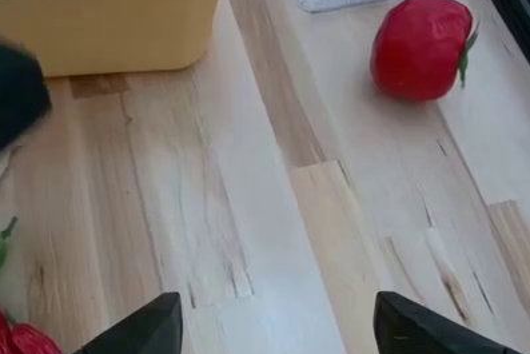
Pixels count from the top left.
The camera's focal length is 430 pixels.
Compute the distance along the gripper's forward axis from the finger tips to the red tomato. Report lengths in meters.
=> Roughly 0.207 meters
How far to the left or right of where the gripper is pointing is the red tomato, in meters?
=> 0.105 meters to the right
How far above or below the gripper's pointing line does the red tomato sit in the in-hand camera, in meters?
=> 0.077 meters up
